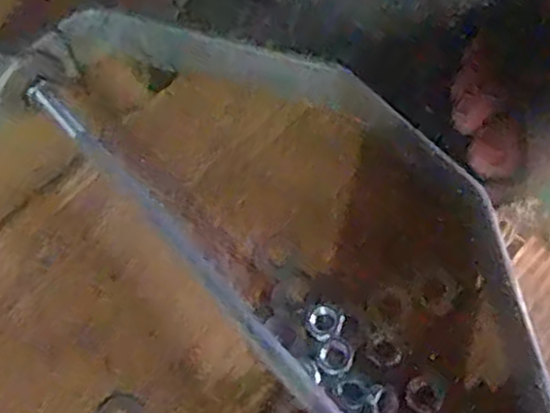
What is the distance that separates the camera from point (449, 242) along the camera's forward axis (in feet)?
1.309

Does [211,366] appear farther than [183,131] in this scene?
No

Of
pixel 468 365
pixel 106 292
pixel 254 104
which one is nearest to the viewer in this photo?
pixel 468 365

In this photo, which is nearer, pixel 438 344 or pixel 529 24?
pixel 438 344

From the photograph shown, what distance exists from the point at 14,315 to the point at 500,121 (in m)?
0.289

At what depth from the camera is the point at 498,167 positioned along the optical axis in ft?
1.304

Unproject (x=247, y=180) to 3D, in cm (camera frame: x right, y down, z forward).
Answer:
(-1.6, -1.5, 42.7)

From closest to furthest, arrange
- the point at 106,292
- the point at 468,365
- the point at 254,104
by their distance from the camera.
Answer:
the point at 468,365 < the point at 106,292 < the point at 254,104

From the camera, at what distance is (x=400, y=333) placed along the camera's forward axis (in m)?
0.380

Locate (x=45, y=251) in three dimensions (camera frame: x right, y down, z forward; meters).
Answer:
(-0.128, 0.025, 0.417)

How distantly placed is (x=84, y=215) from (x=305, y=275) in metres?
0.131

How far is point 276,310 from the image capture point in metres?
0.388

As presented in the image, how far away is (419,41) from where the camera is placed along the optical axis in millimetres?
468

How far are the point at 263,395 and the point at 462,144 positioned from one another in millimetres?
179

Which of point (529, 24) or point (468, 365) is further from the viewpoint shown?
point (529, 24)

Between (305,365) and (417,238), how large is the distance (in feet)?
0.317

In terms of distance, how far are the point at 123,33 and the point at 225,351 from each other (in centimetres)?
20.4

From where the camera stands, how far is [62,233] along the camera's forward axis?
42.0 centimetres

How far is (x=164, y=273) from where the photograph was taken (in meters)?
0.404

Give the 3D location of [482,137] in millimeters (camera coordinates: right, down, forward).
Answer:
(119, -40, 407)

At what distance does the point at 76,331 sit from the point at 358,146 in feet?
0.617

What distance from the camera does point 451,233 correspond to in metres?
0.401

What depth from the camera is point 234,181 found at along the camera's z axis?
1.404 ft
